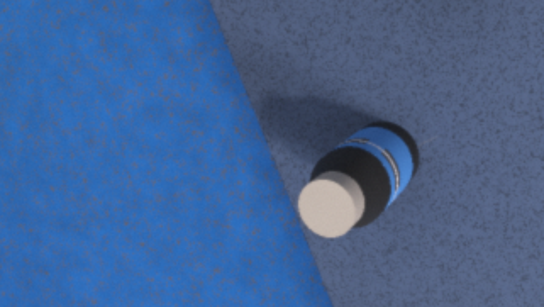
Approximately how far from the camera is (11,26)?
1.728 m

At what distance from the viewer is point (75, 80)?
1.689 m

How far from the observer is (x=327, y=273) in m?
0.469

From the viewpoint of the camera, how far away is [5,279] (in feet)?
6.546

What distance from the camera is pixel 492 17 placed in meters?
0.376

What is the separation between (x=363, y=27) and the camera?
0.411 meters

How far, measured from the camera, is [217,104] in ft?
5.032

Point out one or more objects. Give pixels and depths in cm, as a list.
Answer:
- bottle (358, 178): 35.6 cm

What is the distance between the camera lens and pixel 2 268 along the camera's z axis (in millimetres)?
1989
